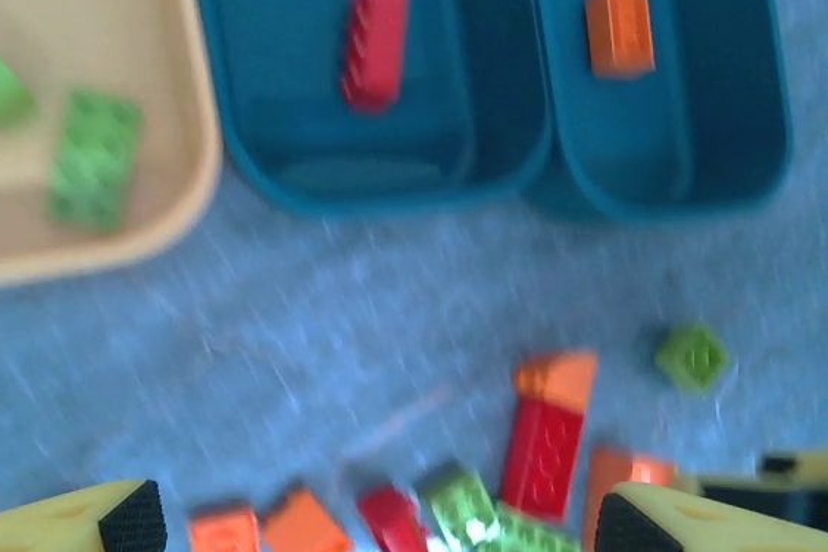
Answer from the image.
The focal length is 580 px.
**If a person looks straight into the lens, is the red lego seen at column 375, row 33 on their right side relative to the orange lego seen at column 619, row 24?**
yes

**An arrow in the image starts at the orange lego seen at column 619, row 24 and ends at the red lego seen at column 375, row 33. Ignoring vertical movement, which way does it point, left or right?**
left

